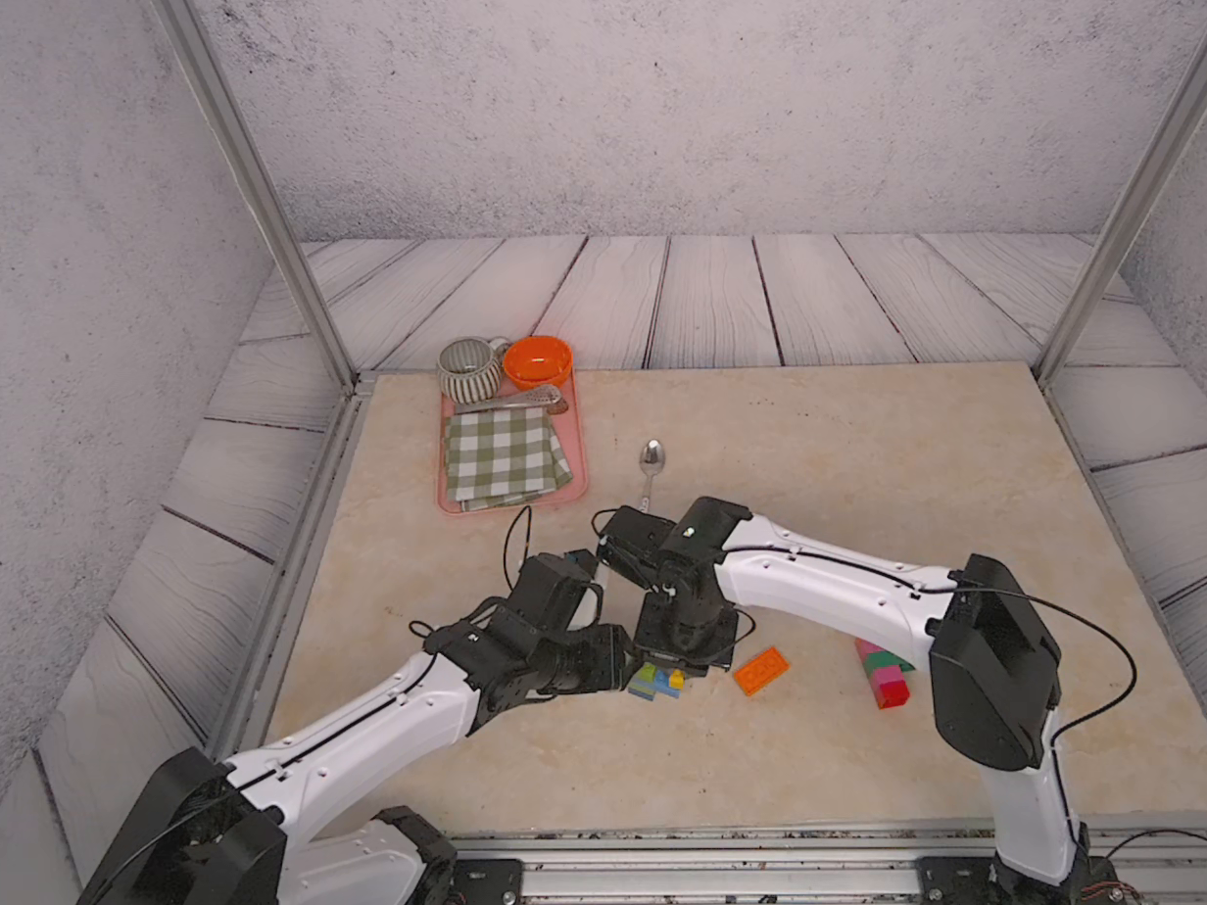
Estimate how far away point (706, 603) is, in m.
0.630
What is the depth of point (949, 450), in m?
1.130
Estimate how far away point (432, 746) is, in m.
0.560
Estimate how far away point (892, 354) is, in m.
1.260
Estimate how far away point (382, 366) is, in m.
1.269
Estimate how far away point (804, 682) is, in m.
0.897
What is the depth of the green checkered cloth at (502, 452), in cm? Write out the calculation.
Physical size ~ 17.5 cm
Edge pixels: (444, 462), (561, 442)
Size in pixels = sqrt((561 - 444)**2 + (462 - 442)**2) = 119 px
Focal length ~ 740 px
Distance from the camera = focal length * physical size / size in pixels = 740 * 17.5 / 119 = 108.8 cm
